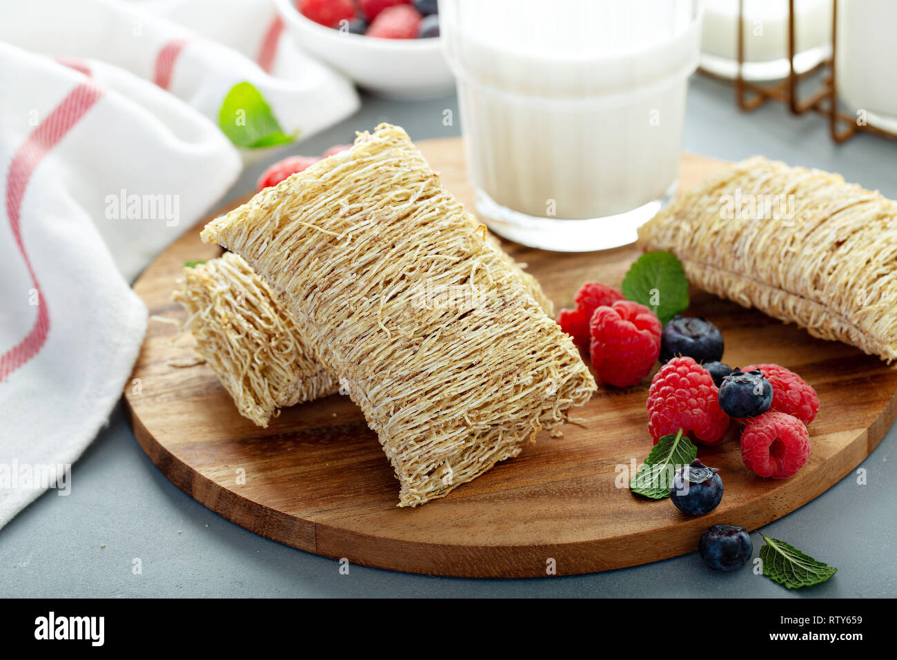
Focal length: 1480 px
Measured across, the shredded wheat biscuit at (406,310) comes to 5 cm.
The real-world width of the raspberry at (685,402) is close to 2 cm.
The straight-line distance between the green mint sprig at (250,119) and the shredded wheat biscuit at (406,310) is 16 cm.
From the blueberry at (691,340) to the raspberry at (685,402) it is 3 cm.
Checking the blueberry at (691,340) against the green mint sprig at (250,119), the one with less depth is the blueberry.
